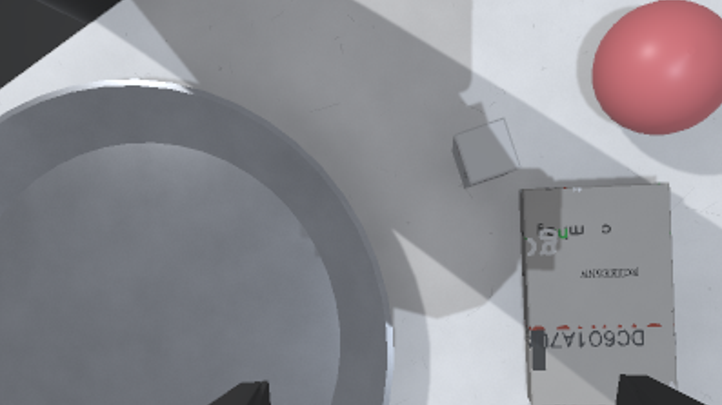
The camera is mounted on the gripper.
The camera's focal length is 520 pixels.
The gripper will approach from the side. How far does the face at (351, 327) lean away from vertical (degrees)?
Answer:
58 deg.
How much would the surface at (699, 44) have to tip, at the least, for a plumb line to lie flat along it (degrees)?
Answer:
81 deg.
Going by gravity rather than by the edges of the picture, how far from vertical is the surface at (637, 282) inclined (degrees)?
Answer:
90 deg.
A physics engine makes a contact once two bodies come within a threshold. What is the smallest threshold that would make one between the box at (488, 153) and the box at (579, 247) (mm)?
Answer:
11 mm.
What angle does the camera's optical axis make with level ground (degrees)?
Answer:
81 deg.
